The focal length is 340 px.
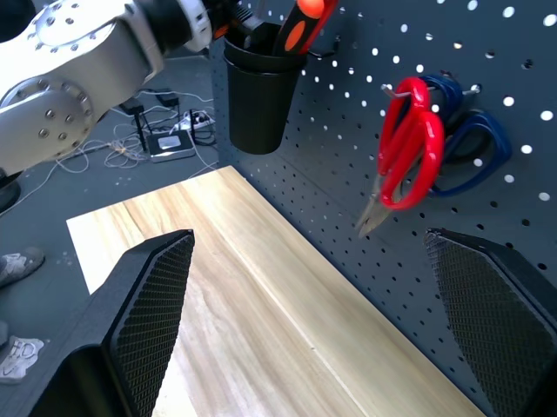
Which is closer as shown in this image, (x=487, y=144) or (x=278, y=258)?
(x=487, y=144)

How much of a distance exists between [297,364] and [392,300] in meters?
0.132

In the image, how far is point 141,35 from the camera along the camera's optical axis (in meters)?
0.210

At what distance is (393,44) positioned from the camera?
0.887ft

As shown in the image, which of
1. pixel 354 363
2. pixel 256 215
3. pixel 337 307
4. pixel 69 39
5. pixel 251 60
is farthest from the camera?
pixel 256 215

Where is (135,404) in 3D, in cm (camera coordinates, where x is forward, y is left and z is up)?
(6.4, 2.6, -3.7)

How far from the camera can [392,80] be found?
283 millimetres

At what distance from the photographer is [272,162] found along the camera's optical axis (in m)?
0.529

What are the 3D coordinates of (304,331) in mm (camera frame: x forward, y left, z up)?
(401, -35, -144)

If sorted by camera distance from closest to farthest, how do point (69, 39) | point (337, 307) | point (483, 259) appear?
point (483, 259) < point (69, 39) < point (337, 307)

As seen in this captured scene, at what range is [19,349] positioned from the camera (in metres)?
0.957

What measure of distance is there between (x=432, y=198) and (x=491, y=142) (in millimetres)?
82

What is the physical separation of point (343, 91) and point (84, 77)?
23.0cm

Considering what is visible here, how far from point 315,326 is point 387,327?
0.086m

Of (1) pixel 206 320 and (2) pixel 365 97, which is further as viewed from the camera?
(1) pixel 206 320

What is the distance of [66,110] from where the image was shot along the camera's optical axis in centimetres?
19.4

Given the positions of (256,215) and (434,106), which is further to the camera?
(256,215)

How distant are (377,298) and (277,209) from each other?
220 millimetres

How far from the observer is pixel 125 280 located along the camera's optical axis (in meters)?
0.070

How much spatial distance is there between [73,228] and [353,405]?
454mm

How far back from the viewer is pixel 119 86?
8.48 inches

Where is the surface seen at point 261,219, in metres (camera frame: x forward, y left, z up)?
(0.547, 0.020, -0.018)

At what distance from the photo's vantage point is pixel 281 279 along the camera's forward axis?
1.502 ft
